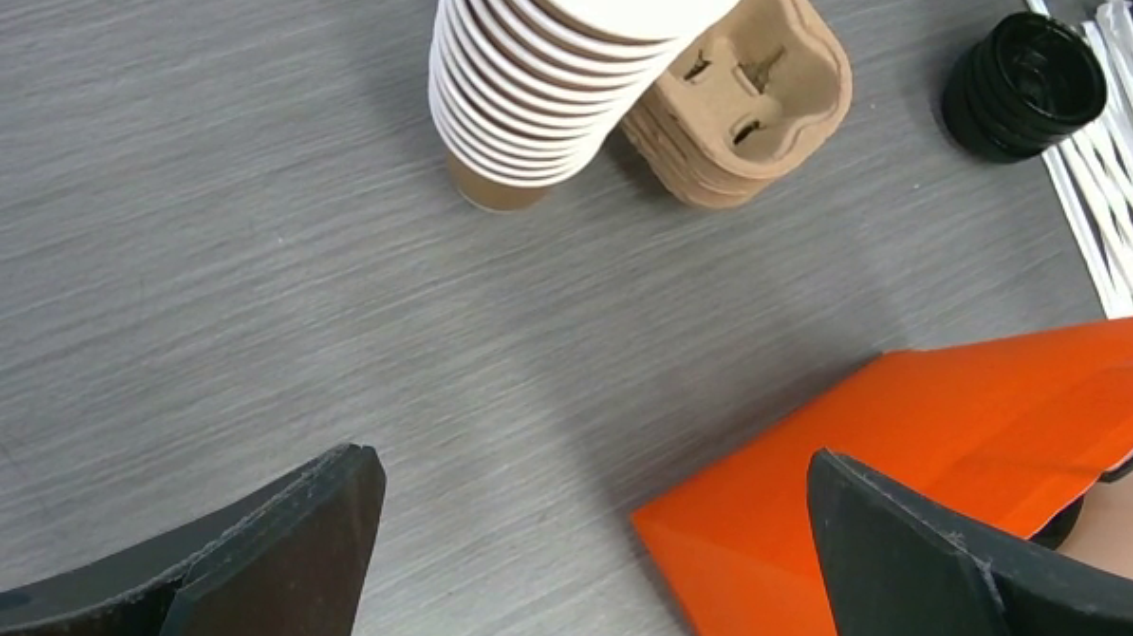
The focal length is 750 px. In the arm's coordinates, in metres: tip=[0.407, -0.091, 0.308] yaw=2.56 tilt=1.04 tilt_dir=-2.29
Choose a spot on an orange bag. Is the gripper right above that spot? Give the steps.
Orange bag: at (1001, 430)
Where the gripper would land: (481, 472)
Gap right in the image ≈ 0.165 m
Gap up in the image ≈ 0.013 m
Image right, in the arm's axes = (cos(yaw), sin(yaw)) = (cos(2.56), sin(2.56)) = (-0.836, 0.549)
Image up, in the arm's axes = (-sin(yaw), cos(yaw)) = (-0.549, -0.836)
Move = gap right * image right + gap up * image up = 0.165 * (-0.836, 0.549) + 0.013 * (-0.549, -0.836) = (-0.145, 0.080) m
Target = tip + move = (0.407, -0.091) + (-0.145, 0.080) = (0.262, -0.011) m
Distance to move = sqrt((-0.145)^2 + 0.080^2) = 0.166 m
Lined up (within 0.02 m)? 0.166 >= 0.02, so no
